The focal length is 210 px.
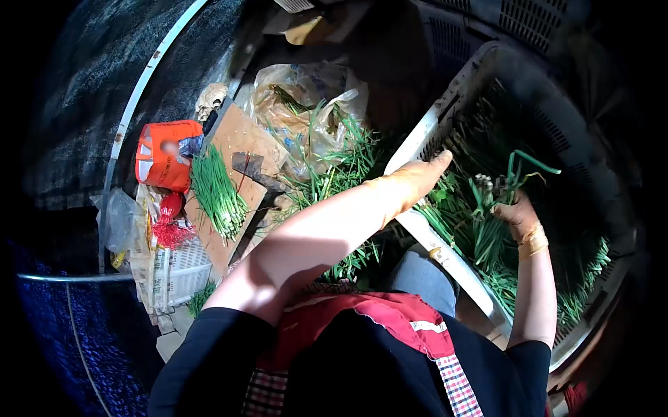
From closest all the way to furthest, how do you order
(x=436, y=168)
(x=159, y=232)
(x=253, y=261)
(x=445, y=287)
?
(x=253, y=261), (x=436, y=168), (x=445, y=287), (x=159, y=232)

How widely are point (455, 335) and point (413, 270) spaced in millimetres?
174

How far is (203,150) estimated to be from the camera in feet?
2.66

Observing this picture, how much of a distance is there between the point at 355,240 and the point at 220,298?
16.1 cm

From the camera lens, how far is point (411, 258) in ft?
1.19

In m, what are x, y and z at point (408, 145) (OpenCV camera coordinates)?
(0.126, -0.097, 0.338)

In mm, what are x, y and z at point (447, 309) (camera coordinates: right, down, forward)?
(208, 196, 316)

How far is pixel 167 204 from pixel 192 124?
0.37m

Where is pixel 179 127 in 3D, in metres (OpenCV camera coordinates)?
(-0.649, -0.316, 0.686)

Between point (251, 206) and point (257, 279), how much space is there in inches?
18.54

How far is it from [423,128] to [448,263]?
233mm

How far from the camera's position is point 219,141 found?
712 mm

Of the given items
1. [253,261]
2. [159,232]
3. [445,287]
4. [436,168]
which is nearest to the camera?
[253,261]

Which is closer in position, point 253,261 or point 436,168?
point 253,261

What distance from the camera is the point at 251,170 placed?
0.61 meters

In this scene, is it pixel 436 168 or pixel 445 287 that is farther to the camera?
pixel 445 287

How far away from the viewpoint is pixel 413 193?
26.6 cm

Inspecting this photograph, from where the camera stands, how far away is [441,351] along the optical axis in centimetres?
15.5

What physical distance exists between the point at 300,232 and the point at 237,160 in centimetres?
55.1

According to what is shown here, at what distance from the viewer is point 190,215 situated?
31.97 inches

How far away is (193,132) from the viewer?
2.490 ft

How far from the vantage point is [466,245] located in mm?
428
